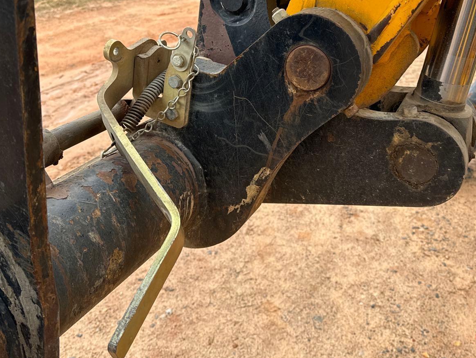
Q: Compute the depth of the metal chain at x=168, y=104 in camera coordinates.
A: 113.4 centimetres, roughly.
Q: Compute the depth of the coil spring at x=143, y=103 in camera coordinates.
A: 112.9 centimetres, roughly.
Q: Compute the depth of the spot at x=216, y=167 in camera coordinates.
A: 113.8 centimetres, roughly.
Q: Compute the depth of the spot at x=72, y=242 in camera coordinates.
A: 92.9 centimetres, roughly.
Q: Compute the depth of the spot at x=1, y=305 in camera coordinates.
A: 81.1 centimetres, roughly.
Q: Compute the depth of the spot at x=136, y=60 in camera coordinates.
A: 115.9 centimetres, roughly.
